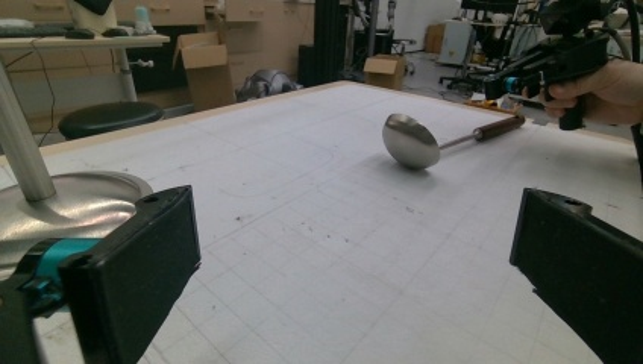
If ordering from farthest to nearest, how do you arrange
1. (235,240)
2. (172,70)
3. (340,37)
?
1. (340,37)
2. (172,70)
3. (235,240)

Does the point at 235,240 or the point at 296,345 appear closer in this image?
the point at 296,345

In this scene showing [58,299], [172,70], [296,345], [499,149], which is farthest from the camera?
[172,70]

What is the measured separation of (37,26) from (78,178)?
5.440ft

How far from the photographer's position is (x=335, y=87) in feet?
2.40

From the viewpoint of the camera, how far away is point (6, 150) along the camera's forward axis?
226 millimetres

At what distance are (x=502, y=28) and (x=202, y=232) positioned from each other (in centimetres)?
404.1

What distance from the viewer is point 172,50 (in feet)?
7.51

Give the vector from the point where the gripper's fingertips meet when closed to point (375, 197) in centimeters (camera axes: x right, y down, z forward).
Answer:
(4.1, 0.7, 19.6)

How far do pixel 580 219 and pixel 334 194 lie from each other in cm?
24.4

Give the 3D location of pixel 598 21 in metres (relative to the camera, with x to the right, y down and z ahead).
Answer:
(0.291, -0.169, 0.345)

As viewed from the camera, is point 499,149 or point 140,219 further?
point 499,149

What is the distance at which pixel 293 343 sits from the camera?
0.17 metres

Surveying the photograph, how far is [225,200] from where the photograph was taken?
0.956ft

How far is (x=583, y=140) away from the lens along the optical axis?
1.594 ft

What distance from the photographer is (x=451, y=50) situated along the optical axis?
3839 millimetres

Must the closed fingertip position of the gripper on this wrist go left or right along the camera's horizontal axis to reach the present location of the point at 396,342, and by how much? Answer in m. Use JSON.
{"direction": "right", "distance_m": 0.030}

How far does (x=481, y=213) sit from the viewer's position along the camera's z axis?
0.29 meters

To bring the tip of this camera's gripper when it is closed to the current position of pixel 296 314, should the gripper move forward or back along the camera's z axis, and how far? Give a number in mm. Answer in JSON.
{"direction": "forward", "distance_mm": 74}

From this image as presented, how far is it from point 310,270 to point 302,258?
0.01 m

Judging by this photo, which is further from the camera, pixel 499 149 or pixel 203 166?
pixel 499 149

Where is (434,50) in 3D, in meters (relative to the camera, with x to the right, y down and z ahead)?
(1.489, -1.735, 4.332)

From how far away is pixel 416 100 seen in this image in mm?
653

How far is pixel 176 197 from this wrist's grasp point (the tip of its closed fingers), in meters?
0.06

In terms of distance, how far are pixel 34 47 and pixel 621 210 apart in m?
1.73

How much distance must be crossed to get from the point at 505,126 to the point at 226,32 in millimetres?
2655

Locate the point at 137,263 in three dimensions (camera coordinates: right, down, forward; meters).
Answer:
(-0.038, 0.017, 0.067)
